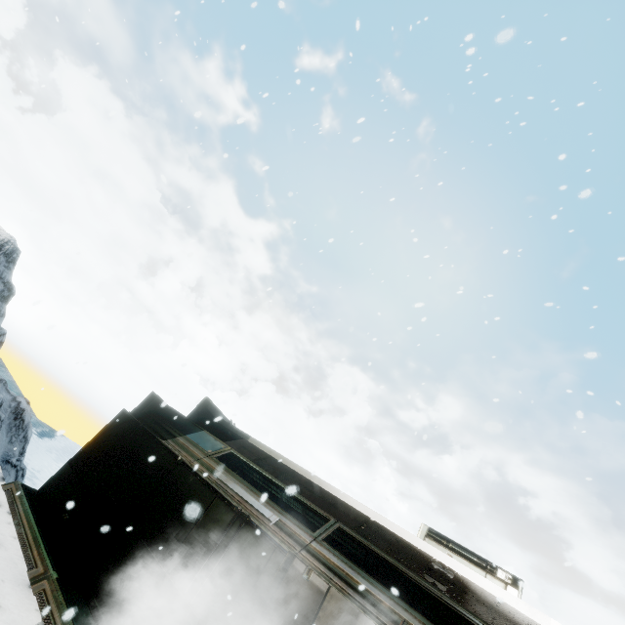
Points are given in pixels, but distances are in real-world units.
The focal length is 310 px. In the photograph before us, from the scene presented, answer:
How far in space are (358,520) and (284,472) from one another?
2.52 metres

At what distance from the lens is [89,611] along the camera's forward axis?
18.5 feet

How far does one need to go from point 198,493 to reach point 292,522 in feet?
6.92

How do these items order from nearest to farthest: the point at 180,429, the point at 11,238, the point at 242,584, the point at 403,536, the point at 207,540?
1. the point at 242,584
2. the point at 207,540
3. the point at 403,536
4. the point at 180,429
5. the point at 11,238

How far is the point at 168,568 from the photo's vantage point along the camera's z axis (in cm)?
573

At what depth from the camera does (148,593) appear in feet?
18.1

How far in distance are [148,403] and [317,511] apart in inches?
264

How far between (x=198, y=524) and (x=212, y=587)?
3.74 feet

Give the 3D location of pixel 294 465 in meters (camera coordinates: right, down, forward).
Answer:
(-0.57, 4.80, 9.80)

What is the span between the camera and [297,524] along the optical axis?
615 cm

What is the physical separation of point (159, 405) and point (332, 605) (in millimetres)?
8308

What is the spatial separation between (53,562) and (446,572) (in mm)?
7917

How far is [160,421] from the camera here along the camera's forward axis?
968 cm

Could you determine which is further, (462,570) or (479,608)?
(462,570)

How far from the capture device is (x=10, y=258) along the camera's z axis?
11.2 metres

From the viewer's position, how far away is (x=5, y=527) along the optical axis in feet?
21.2

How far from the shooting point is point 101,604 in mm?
5656

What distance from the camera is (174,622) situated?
507 cm

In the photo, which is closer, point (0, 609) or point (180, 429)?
point (0, 609)

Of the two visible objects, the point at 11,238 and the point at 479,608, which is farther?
the point at 11,238

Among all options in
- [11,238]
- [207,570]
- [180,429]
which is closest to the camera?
[207,570]

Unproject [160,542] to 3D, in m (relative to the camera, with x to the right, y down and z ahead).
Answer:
(-2.99, 4.52, 6.15)

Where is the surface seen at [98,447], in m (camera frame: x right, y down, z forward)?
(-6.06, 3.82, 8.84)
